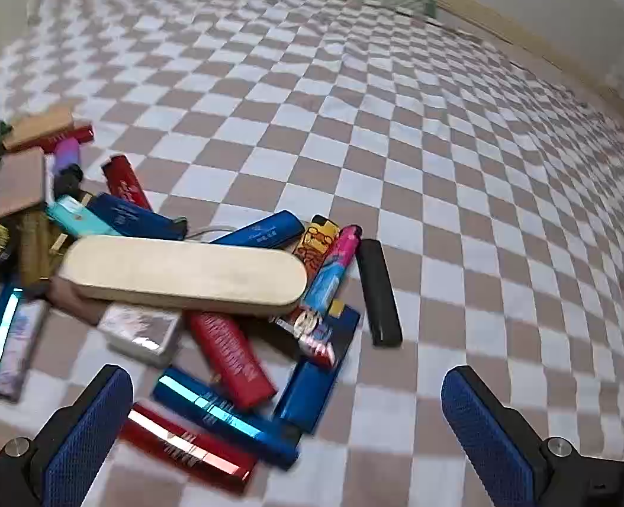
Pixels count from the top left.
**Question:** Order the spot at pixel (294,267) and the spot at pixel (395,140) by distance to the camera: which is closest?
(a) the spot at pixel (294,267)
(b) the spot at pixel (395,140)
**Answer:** a

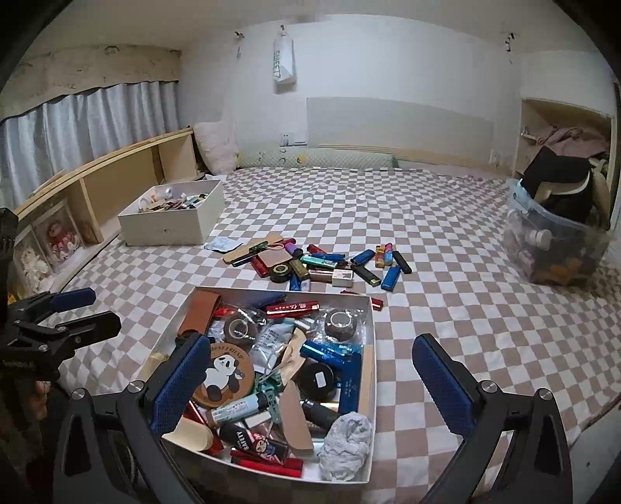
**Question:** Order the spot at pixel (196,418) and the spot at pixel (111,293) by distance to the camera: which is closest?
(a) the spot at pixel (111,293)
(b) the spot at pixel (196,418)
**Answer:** b

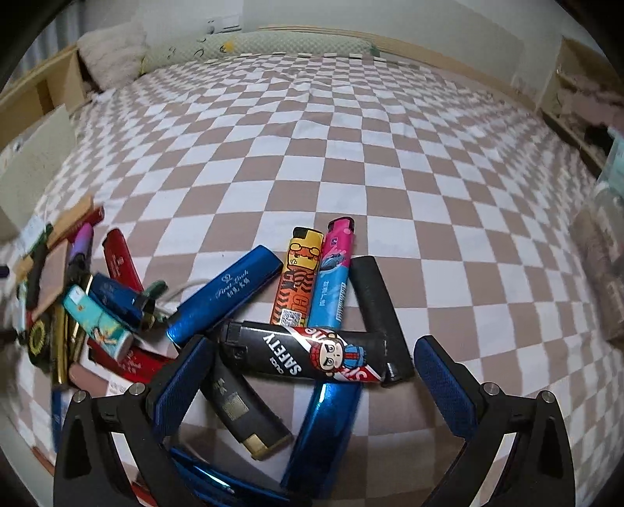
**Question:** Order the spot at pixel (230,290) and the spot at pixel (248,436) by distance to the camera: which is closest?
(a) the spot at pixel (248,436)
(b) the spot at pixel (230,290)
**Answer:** a

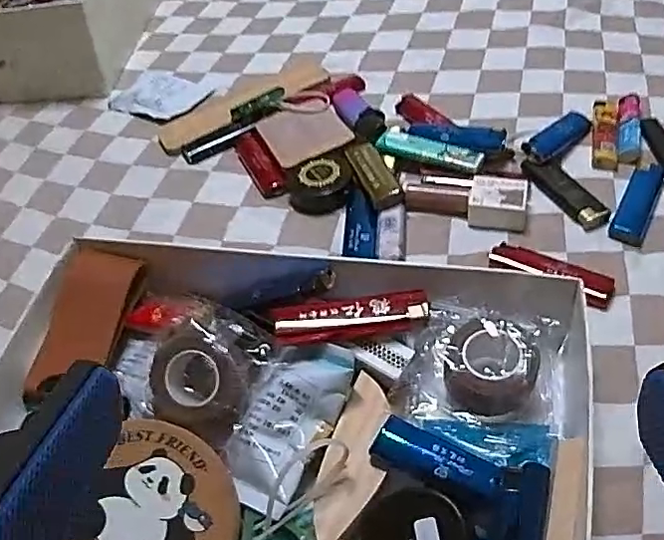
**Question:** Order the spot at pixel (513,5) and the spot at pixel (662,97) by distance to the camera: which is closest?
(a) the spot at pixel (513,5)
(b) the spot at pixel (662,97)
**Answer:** b

